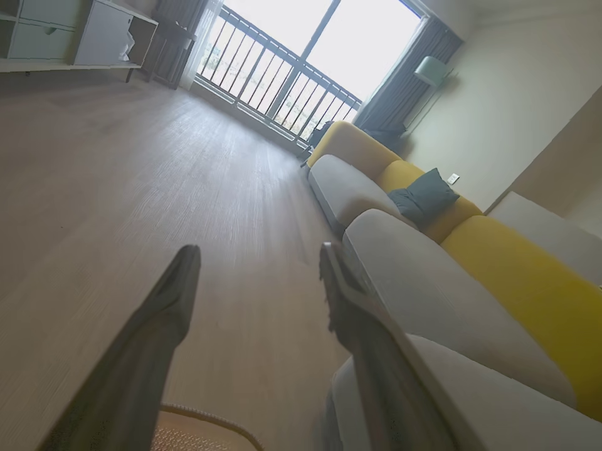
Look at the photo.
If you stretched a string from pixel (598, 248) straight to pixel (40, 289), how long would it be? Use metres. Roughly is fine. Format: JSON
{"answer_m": 2.2}
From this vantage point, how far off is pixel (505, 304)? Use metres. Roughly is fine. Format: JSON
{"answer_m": 1.5}
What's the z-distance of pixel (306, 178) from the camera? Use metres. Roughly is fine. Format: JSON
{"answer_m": 2.9}
